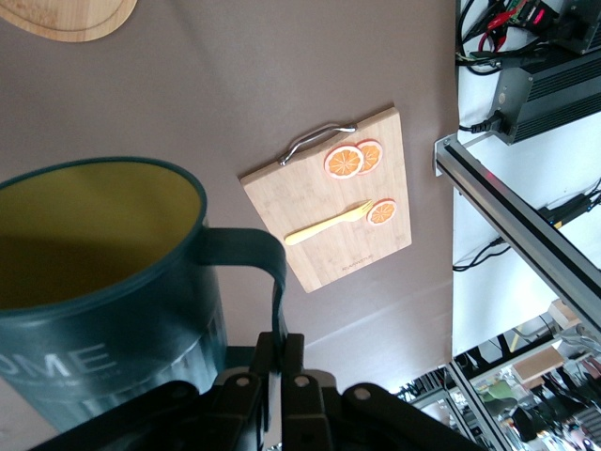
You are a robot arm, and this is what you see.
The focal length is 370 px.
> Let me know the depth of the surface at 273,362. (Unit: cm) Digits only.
14.1
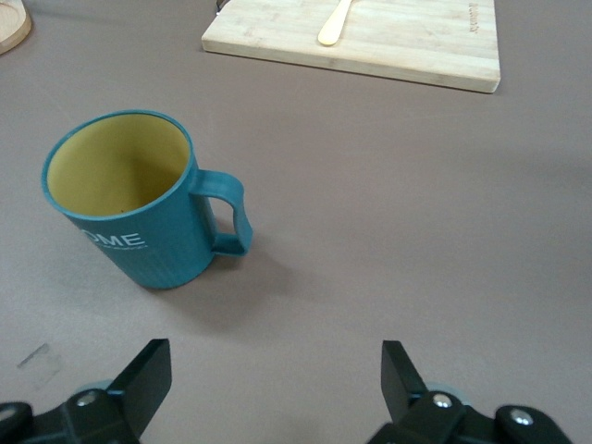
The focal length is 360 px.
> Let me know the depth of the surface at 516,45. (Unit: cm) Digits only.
42.6
